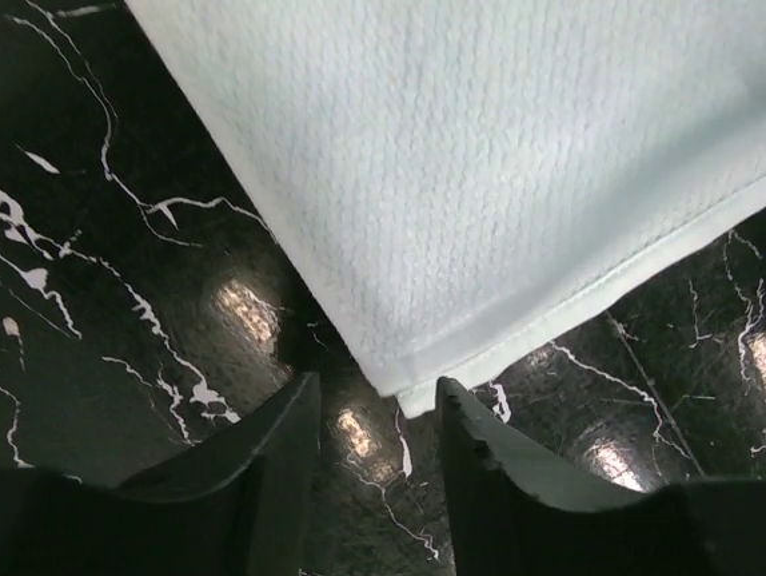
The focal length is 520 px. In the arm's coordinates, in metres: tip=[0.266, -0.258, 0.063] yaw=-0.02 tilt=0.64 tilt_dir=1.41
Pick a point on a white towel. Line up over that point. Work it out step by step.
White towel: at (469, 170)
Where the gripper would land: (366, 354)
Gap right in the image ≈ 0.035 m
Gap up in the image ≈ 0.065 m
Image right, in the arm's axes = (cos(yaw), sin(yaw)) = (cos(-0.02), sin(-0.02)) = (1.000, -0.020)
Image up, in the arm's axes = (-sin(yaw), cos(yaw)) = (0.020, 1.000)
Move = gap right · image right + gap up · image up = 0.035 · (1.000, -0.020) + 0.065 · (0.020, 1.000) = (0.036, 0.064) m
New position = tip + move = (0.266, -0.258) + (0.036, 0.064) = (0.302, -0.194) m
Length of the move = √(0.036² + 0.064²) = 0.073 m
Lined up already (within 0.02 m)? 0.073 ≥ 0.02, so no
